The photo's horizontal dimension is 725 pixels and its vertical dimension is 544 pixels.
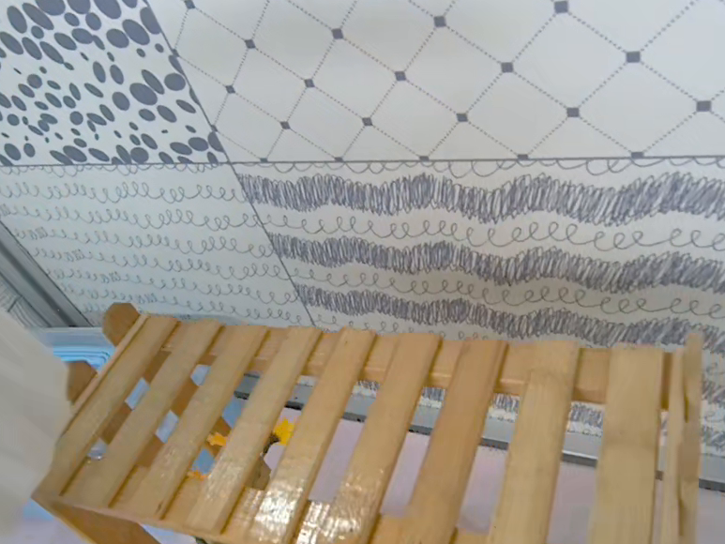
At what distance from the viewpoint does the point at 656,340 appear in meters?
0.430

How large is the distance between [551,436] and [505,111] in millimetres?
210

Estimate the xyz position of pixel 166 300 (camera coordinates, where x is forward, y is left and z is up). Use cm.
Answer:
(71.5, 20.8, -3.1)

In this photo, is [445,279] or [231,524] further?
[445,279]

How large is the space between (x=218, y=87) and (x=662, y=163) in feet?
0.994

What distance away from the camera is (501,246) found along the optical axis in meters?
0.441

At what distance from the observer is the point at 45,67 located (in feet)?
1.772

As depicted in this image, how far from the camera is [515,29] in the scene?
33.7 cm

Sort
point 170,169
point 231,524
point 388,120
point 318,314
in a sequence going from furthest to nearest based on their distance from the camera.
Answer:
point 318,314
point 170,169
point 388,120
point 231,524

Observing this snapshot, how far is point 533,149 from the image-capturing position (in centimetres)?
37.9

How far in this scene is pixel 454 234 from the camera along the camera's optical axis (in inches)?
17.91

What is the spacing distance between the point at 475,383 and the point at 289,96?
10.30 inches

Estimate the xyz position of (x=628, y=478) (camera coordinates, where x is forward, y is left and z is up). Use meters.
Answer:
(0.198, -0.089, -0.064)

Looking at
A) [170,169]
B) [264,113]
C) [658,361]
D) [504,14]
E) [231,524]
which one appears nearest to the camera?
[658,361]

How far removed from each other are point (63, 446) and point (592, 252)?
322 millimetres

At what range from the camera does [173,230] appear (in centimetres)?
61.5

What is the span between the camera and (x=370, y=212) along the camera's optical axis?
479 mm

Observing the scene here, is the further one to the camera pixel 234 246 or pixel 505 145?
pixel 234 246

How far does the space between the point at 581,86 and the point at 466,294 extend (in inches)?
7.50

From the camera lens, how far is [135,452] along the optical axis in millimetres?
294

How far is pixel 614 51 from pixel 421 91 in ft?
0.385

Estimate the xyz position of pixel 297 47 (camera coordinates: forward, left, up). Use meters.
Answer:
(0.412, 0.038, 0.131)
